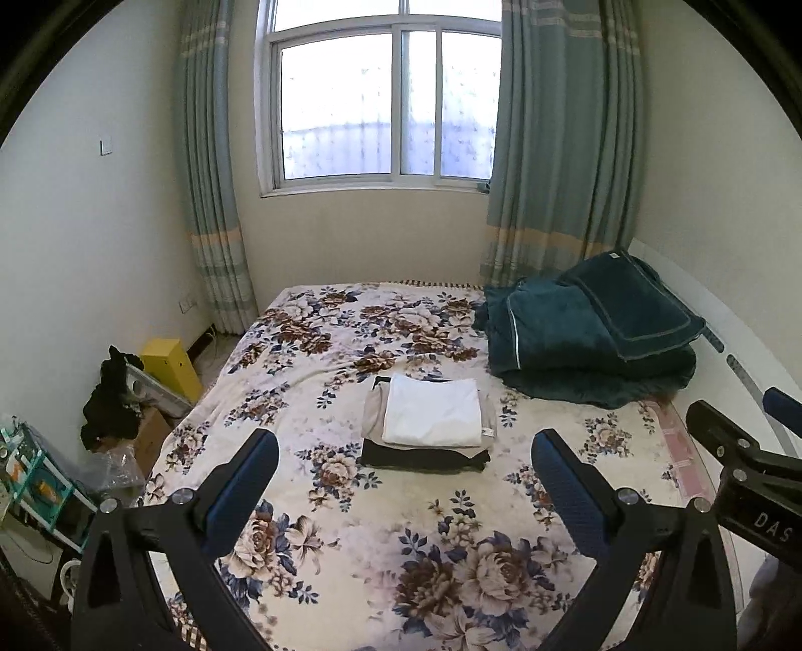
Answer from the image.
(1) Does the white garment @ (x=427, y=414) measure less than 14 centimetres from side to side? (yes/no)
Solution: No
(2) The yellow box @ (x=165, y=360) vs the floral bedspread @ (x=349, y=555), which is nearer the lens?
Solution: The floral bedspread
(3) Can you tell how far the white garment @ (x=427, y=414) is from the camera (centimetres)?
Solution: Approximately 66.0 centimetres
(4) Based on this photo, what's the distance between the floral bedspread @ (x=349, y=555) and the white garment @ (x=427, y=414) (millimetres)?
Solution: Approximately 363 millimetres
